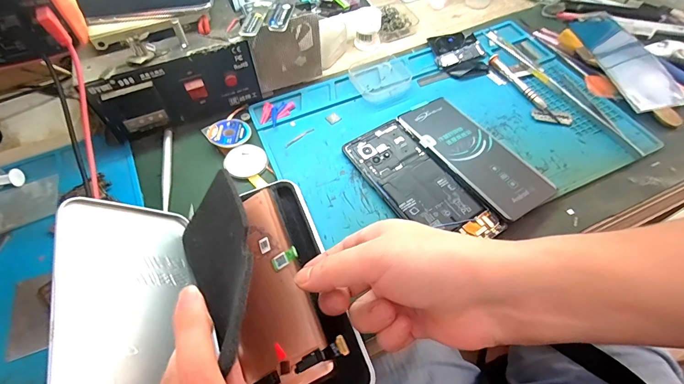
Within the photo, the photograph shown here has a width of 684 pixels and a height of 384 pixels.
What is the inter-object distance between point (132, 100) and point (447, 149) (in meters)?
0.320

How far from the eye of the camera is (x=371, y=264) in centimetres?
19.2

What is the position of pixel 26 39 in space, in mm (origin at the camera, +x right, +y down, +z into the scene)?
(-220, -107, 244)

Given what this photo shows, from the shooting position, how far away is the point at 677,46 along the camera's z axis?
1.380 ft

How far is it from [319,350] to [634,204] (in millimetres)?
317

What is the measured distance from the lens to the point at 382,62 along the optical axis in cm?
44.0

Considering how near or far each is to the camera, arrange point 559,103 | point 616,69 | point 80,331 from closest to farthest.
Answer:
point 80,331
point 559,103
point 616,69

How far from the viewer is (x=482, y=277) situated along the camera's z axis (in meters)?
0.171

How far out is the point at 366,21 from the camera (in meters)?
0.459

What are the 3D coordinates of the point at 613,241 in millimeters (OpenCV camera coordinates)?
(143, 26, 185)

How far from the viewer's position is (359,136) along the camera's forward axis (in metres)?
0.378

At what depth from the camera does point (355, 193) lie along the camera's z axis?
13.62 inches

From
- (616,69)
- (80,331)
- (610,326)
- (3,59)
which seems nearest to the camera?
(610,326)

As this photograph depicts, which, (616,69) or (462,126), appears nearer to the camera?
(462,126)

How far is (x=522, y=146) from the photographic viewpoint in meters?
0.368

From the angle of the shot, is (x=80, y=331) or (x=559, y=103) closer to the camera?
(x=80, y=331)

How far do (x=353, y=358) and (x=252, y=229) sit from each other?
0.426 feet

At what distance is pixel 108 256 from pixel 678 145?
1.745 feet

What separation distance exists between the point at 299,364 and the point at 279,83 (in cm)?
31.0

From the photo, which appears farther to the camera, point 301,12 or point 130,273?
point 301,12

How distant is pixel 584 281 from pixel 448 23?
43.2 cm

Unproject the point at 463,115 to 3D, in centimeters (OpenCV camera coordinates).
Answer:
(13.5, -8.5, 39.1)

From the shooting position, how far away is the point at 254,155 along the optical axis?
37.3 centimetres
